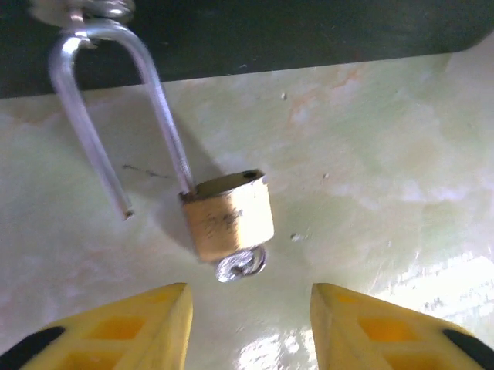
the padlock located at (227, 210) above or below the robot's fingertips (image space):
Above.
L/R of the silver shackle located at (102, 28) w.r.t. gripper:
Left.
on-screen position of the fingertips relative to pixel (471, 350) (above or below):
Above.
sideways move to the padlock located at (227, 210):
Left: 0.8 centimetres.
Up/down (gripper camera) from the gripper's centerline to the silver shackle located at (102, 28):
Up.
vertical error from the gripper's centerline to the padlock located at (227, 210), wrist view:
Up: 1.6 centimetres.
